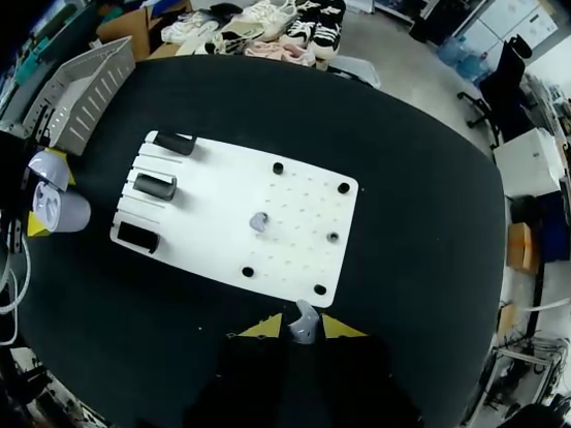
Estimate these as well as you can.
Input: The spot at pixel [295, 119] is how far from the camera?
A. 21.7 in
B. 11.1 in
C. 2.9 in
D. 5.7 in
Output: B
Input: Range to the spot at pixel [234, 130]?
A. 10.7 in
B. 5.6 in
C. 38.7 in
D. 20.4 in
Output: A
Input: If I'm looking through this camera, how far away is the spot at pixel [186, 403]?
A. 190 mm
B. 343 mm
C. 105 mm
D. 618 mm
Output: A
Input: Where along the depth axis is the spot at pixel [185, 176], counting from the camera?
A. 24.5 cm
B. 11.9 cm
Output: A
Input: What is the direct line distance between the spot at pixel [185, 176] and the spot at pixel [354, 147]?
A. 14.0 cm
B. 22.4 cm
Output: B
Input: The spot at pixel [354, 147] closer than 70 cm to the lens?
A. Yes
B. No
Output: A
